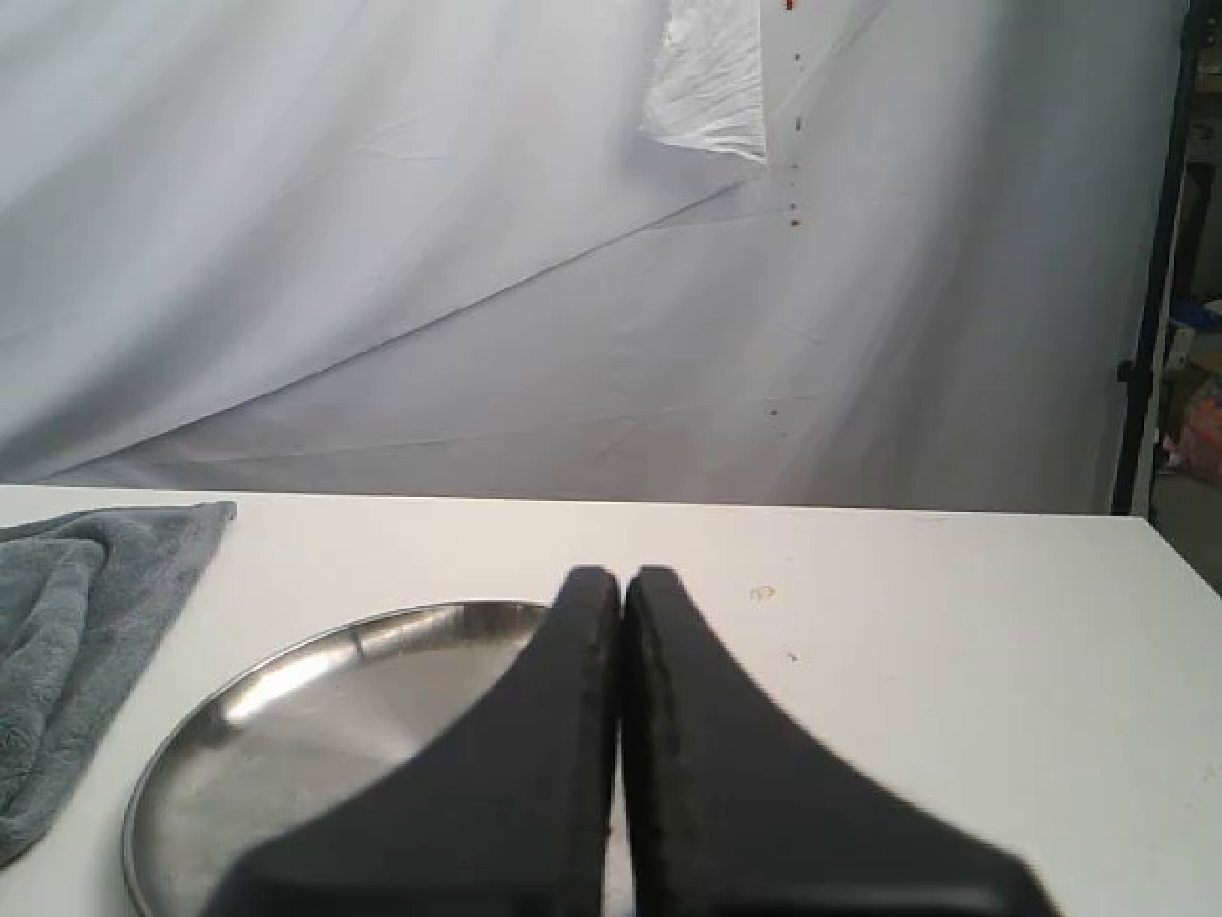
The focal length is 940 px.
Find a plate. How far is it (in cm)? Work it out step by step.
Position in the image: (287, 744)
Endpoints: (122, 866), (478, 602)
Span in pixels = sqrt((478 - 122)^2 + (866 - 602)^2) = 443 px
Physical span: about 22.1 cm
Depth = focal length * physical span / span in pixels = 940 * 22.1 / 443 = 46.9 cm
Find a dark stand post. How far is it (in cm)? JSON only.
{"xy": [1152, 287], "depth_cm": 118.8}
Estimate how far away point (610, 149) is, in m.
1.150
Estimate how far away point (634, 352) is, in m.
1.246
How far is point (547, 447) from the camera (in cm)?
128.8
